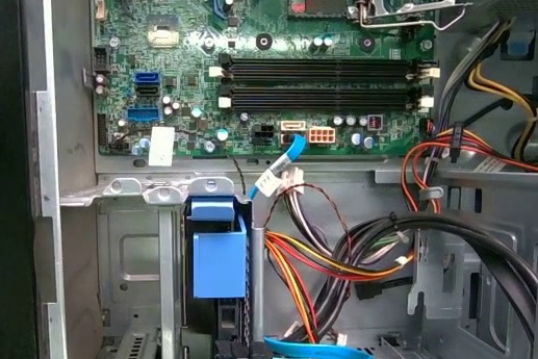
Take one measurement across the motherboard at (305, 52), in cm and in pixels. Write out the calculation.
True size ≈ 24.4 cm
Endpoints: (94, 52), (432, 52)
Size in the image = 432 - 94 = 338 px
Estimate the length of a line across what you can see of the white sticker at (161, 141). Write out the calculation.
True size ≈ 2.3 cm
Endpoints: (160, 165), (163, 127)
Size in the image = √((163 - 160)² + (165 - 127)²) = 38 px
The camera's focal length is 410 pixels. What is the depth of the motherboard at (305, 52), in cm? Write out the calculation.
Depth = focal length × true size / size in the image = 410 × 24.4 / 338 = 29.6 cm
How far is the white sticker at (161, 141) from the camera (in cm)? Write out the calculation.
Depth = focal length × true size / size in the image = 410 × 2.3 / 38 = 24.8 cm
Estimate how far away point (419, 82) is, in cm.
29.4
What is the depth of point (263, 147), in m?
0.301
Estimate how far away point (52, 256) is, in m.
0.151
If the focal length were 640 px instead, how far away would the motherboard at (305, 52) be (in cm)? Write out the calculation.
Depth = focal length × true size / size in the image = 640 × 24.4 / 338 = 46.2 cm
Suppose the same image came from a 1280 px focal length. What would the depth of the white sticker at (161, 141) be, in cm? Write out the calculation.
Depth = focal length × true size / size in the image = 1280 × 2.3 / 38 = 77.5 cm
